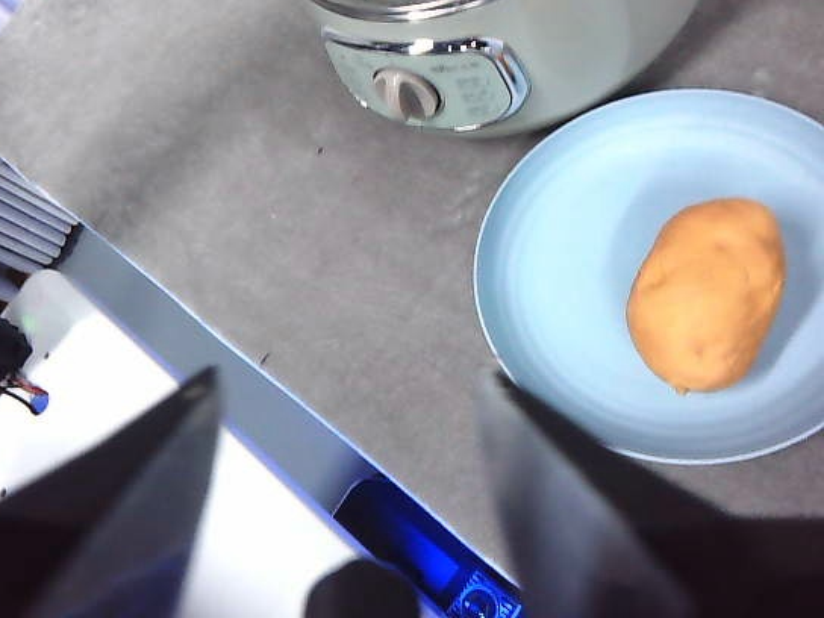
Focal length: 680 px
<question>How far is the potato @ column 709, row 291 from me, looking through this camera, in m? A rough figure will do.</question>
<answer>Approx. 0.30m.</answer>
